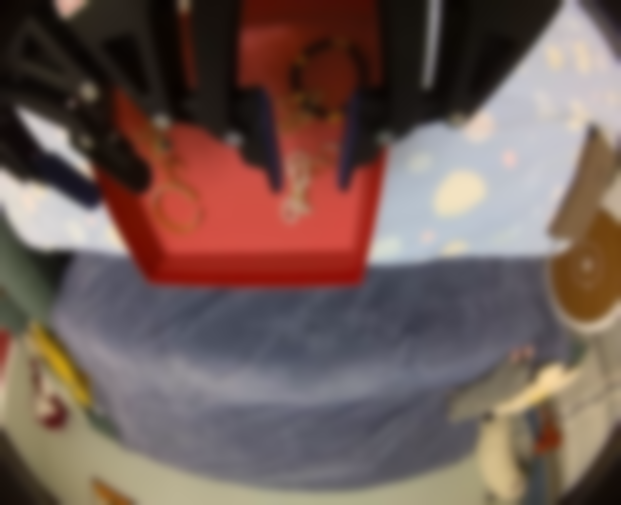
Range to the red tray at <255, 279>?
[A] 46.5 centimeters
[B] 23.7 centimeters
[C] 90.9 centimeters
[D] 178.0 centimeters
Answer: [B]
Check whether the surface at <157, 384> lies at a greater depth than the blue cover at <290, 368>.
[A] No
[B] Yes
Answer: [B]
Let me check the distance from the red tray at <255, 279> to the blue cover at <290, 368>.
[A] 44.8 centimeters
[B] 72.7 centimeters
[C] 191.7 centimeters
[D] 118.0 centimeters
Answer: [A]
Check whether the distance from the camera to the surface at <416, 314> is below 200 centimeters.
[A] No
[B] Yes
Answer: [B]
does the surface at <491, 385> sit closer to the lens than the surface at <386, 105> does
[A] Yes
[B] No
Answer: [B]
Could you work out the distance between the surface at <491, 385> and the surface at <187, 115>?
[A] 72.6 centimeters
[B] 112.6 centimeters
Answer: [B]
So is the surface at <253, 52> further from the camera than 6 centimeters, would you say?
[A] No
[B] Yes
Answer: [B]
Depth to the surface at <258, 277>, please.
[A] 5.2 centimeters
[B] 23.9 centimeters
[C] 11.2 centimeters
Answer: [B]
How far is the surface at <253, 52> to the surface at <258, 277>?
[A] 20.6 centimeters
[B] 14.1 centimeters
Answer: [A]
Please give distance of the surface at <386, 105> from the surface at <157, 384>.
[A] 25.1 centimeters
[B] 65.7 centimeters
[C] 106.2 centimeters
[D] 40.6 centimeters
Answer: [C]
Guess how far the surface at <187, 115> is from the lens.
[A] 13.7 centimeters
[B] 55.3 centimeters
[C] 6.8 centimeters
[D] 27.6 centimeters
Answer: [C]
